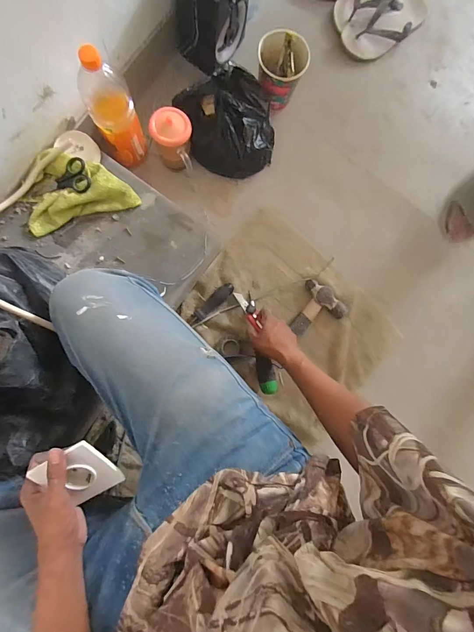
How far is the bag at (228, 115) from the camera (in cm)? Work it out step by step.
Edge pixels: (211, 75), (250, 177)
Actual span ≈ 22.8 cm
Span in pixels = √((250 − 211)² + (177 − 75)²) = 109 px
Focal length ≈ 330 px
Depth = focal length × actual span / span in pixels = 330 × 22.8 / 109 = 69.0 cm
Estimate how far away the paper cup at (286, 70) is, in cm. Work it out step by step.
Edge pixels: (281, 28), (281, 110)
Actual span ≈ 17.9 cm
Span in pixels = 110 − 28 = 82 px
Depth = focal length × actual span / span in pixels = 330 × 17.9 / 82 = 72.0 cm
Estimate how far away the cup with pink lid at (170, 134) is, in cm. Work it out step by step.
Edge pixels: (170, 106), (170, 169)
Actual span ≈ 13.0 cm
Span in pixels = 169 − 106 = 63 px
Depth = focal length × actual span / span in pixels = 330 × 13.0 / 63 = 68.1 cm
